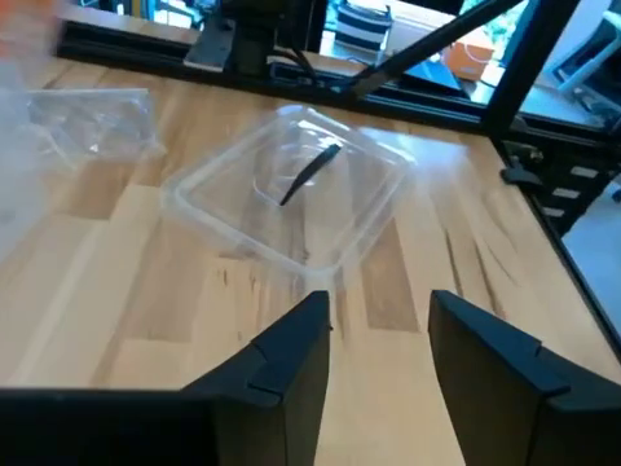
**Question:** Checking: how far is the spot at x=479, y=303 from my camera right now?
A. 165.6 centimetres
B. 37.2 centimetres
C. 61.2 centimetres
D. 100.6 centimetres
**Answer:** B

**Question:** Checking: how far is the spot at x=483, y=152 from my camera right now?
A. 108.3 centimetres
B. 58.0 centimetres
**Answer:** B

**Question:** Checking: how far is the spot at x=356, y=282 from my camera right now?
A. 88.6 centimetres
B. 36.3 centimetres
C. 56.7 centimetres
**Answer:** B

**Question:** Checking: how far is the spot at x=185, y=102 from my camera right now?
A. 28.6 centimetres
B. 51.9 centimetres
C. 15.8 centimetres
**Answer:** B

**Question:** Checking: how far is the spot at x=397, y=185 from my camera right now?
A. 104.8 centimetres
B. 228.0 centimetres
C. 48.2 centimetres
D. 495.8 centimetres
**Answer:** C

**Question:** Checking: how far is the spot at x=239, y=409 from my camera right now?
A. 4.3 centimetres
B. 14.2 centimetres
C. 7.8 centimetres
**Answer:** A

